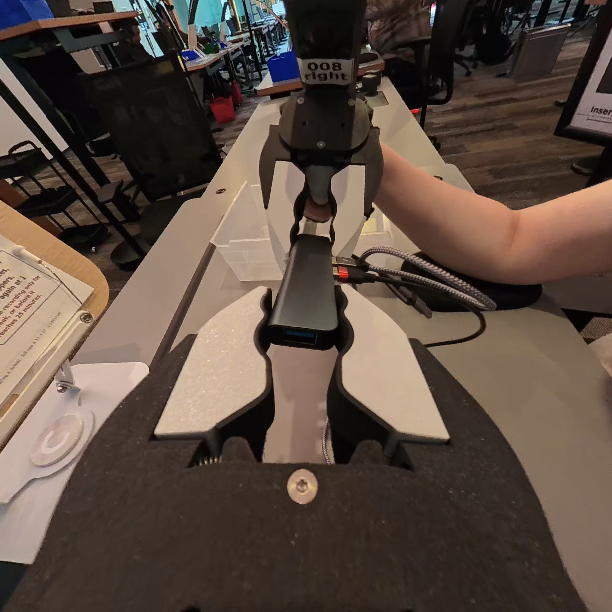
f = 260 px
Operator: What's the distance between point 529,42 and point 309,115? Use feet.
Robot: 14.6
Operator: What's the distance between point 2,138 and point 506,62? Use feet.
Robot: 23.0
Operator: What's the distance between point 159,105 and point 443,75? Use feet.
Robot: 5.6
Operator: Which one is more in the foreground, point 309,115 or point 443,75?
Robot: point 309,115
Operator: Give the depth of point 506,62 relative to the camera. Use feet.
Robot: 11.6
